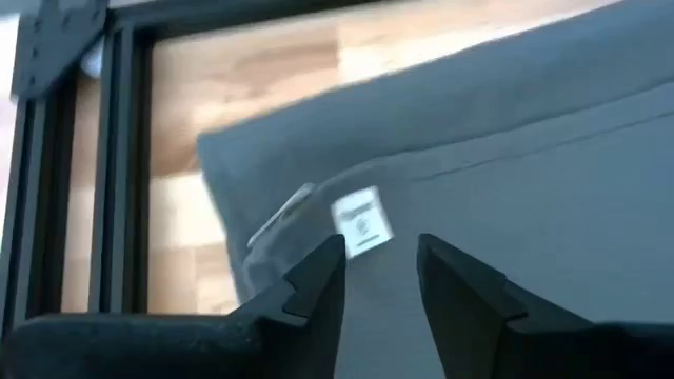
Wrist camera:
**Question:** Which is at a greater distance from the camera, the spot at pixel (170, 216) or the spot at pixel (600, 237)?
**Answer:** the spot at pixel (170, 216)

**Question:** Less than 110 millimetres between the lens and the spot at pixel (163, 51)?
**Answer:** no

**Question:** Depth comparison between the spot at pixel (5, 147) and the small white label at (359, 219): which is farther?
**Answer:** the spot at pixel (5, 147)

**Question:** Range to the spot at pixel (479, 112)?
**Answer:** ~199 millimetres

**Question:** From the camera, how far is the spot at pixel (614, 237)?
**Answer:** ~179 millimetres

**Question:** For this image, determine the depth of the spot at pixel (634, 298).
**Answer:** ~171 millimetres

